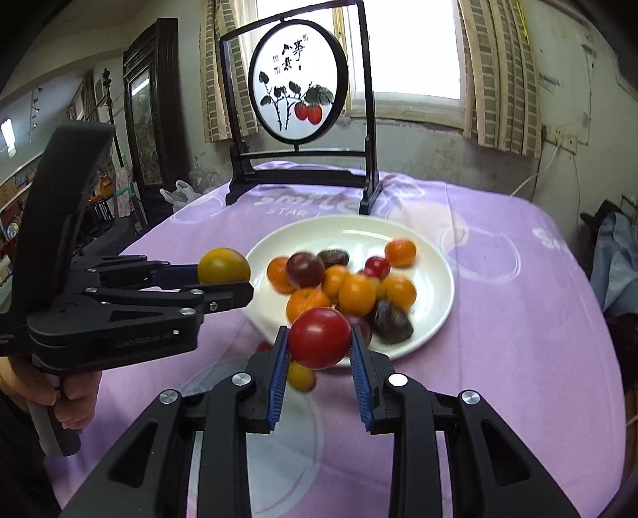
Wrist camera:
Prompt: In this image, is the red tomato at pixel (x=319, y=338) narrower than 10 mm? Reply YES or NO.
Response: NO

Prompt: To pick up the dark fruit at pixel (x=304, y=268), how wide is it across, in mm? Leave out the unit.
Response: 39

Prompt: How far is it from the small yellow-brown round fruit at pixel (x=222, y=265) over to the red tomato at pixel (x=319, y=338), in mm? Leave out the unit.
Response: 93

